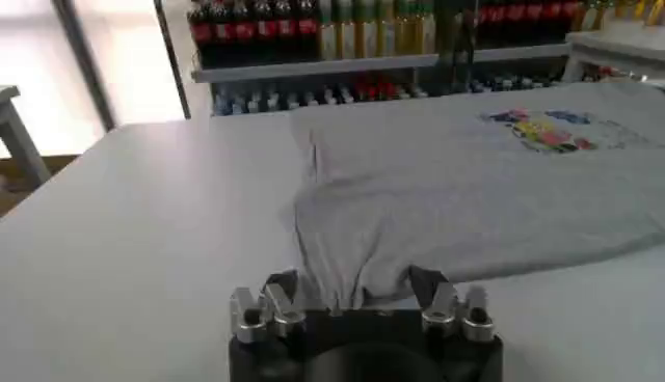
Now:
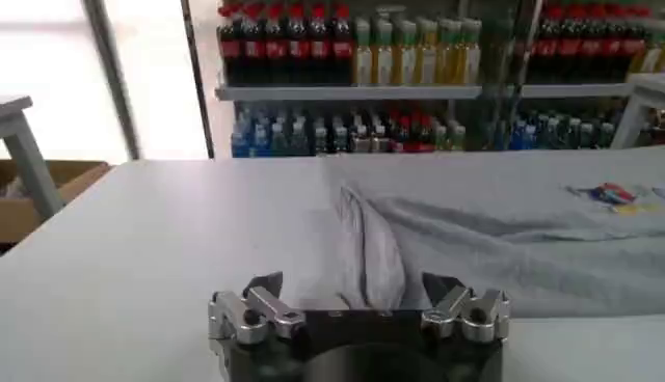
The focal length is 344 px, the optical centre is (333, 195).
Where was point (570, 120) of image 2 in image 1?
[523, 81]
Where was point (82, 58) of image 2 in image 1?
[54, 52]
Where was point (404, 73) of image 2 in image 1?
[367, 46]
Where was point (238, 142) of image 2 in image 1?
hidden
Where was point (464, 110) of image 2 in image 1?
[427, 78]
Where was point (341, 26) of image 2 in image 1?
[304, 4]
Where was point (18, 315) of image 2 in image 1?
[67, 214]
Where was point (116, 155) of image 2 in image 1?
hidden
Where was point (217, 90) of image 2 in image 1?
[193, 73]
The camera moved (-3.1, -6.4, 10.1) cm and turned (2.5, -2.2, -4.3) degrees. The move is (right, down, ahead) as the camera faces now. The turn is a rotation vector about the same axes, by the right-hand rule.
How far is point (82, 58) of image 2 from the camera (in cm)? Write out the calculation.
In image 1: (54, 52)
Lens distortion: small
With the camera's turn undone = (54, 52) rotated by (-2.5, 2.2, 4.3) degrees = (90, 54)
Disparity in x = 90 - 82 = 8 px, too small to triangulate
Depth ~ 166.4 cm
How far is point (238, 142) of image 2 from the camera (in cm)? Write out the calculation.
In image 1: hidden, so can't triangulate
Depth ~ 122.3 cm
